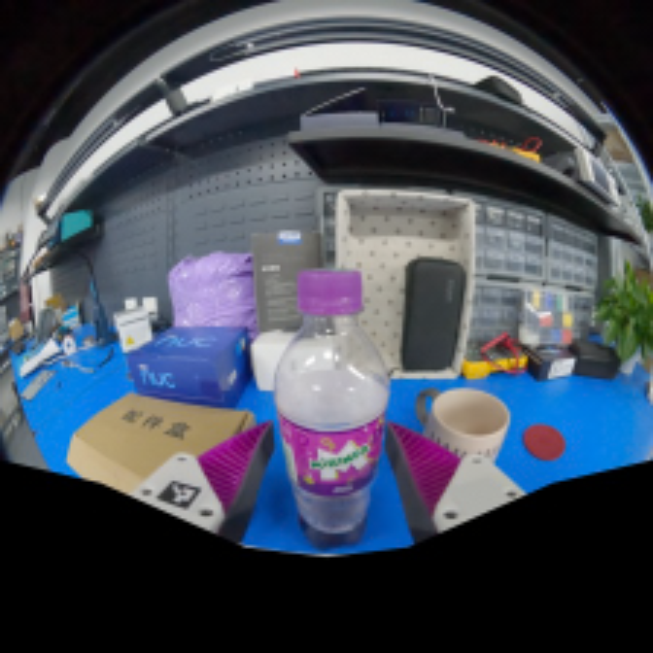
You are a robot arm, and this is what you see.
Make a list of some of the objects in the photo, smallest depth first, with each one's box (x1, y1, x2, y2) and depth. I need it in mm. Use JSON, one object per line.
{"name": "beige mug", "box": [417, 388, 510, 461], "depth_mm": 275}
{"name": "blue box", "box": [125, 326, 251, 408], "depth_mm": 333}
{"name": "black case", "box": [402, 259, 466, 370], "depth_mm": 413}
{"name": "clear plastic organizer box", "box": [475, 198, 545, 280], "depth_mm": 444}
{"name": "gray box", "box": [251, 230, 324, 332], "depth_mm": 463}
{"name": "white fabric storage basket", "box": [335, 189, 475, 379], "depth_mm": 471}
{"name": "purple plastic bag", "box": [169, 251, 257, 338], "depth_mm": 486}

